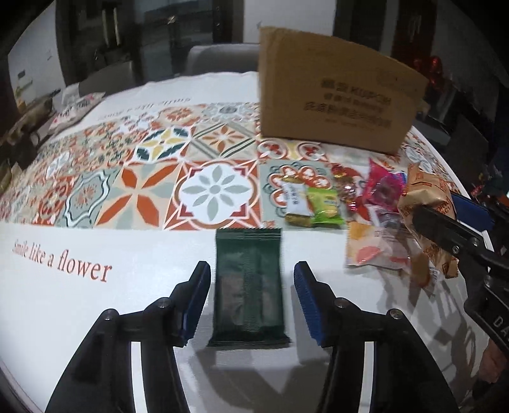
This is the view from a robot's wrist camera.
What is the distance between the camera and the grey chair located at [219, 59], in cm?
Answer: Approx. 49.5 centimeters.
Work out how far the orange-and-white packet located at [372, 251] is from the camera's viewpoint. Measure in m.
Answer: Approx. 0.131 meters.
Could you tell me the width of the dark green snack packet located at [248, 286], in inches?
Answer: Approx. 1.8 inches.
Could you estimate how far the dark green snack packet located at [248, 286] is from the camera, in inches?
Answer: Approx. 4.9 inches.
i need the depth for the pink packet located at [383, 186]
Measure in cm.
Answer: Approx. 17.5 centimeters.
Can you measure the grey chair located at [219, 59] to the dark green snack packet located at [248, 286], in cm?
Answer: Approx. 69.2 centimeters.
